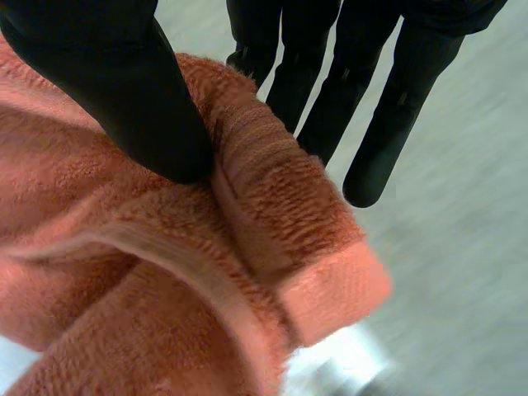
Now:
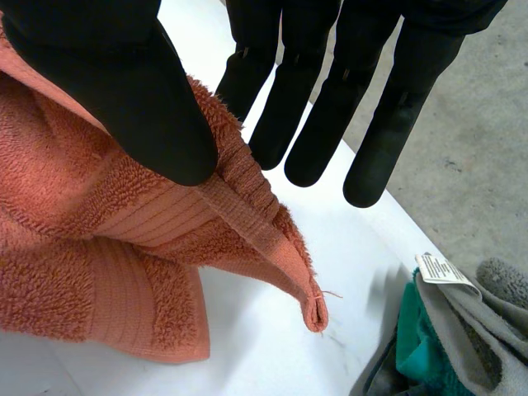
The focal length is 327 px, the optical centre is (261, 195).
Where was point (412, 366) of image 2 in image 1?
out of view
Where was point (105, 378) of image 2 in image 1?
out of view
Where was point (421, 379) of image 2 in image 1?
out of view
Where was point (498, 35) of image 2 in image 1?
[416, 139]
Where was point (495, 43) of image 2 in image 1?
[414, 145]
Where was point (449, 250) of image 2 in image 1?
[390, 345]
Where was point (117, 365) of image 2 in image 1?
out of view
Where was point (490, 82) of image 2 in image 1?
[414, 180]
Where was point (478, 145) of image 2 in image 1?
[409, 239]
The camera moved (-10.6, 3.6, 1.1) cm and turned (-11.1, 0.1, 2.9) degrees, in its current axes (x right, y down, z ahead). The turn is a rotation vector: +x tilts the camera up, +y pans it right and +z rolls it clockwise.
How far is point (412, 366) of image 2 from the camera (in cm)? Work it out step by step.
In image 1: out of view, so can't triangulate
Depth ≈ 22.0 cm
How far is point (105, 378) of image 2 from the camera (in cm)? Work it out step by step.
In image 1: out of view, so can't triangulate
Depth ≈ 14.9 cm
